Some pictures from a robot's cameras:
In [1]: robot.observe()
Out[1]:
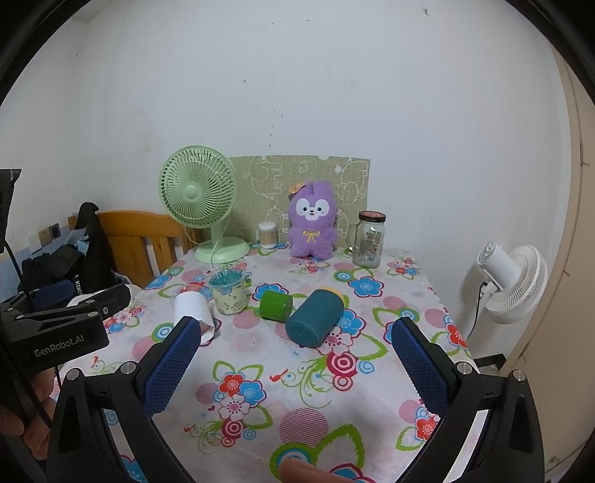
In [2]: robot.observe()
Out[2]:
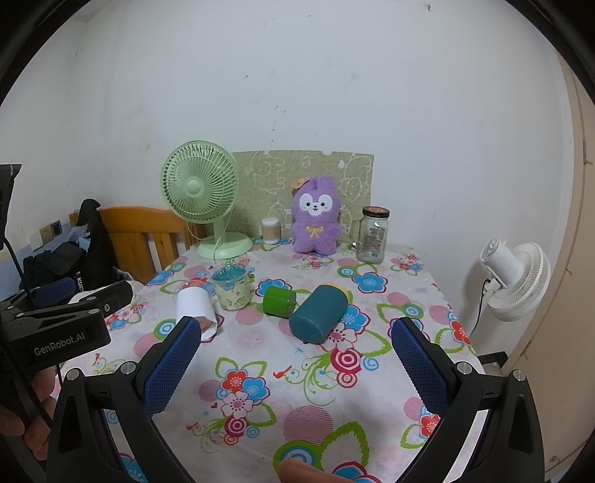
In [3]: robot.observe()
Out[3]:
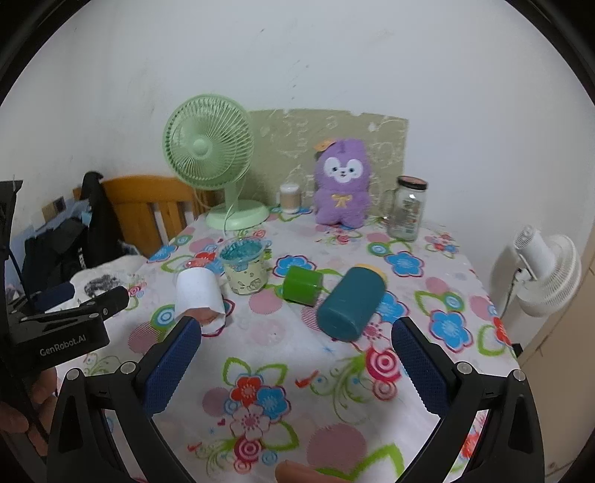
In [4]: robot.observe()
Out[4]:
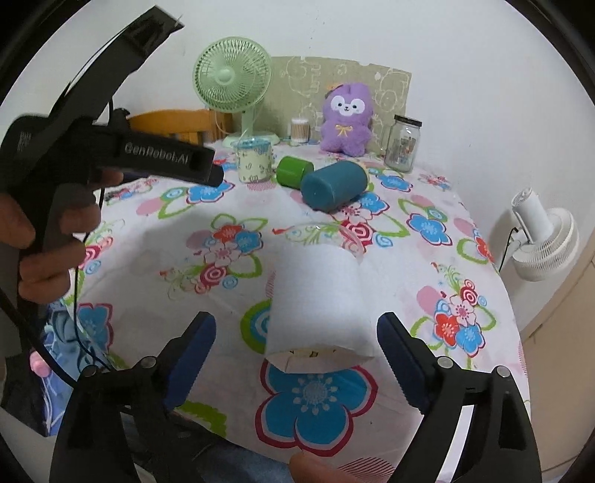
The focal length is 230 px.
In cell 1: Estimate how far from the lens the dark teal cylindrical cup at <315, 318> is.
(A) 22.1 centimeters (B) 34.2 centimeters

(B)

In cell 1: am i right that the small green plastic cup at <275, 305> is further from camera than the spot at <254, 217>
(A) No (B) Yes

(A)

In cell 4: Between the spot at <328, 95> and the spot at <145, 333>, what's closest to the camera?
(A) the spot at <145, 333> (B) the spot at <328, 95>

(A)

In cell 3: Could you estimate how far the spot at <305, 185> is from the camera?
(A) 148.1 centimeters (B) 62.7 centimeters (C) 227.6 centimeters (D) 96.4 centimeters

(B)

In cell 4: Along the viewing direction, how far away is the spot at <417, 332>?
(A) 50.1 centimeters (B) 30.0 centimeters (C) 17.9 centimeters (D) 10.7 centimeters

(C)

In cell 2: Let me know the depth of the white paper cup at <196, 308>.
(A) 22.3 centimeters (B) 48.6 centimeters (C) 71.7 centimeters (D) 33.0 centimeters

(D)

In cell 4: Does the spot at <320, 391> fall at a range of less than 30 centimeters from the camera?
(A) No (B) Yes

(B)

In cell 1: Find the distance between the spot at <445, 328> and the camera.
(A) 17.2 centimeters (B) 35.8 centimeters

(B)

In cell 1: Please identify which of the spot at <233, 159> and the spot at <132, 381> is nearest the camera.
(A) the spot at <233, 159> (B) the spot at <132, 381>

(B)

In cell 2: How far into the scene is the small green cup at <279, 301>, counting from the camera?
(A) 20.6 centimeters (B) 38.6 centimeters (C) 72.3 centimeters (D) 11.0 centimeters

(B)

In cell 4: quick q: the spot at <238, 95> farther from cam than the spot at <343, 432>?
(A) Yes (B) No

(A)

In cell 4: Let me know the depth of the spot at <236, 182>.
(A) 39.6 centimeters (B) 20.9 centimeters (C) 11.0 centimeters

(A)

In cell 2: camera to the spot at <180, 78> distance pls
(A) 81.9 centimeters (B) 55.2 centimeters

(B)

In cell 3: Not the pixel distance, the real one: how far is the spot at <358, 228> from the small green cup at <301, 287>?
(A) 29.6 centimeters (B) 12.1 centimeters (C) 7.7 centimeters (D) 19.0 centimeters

(A)

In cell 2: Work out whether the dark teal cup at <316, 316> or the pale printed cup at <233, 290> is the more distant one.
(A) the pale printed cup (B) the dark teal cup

(A)

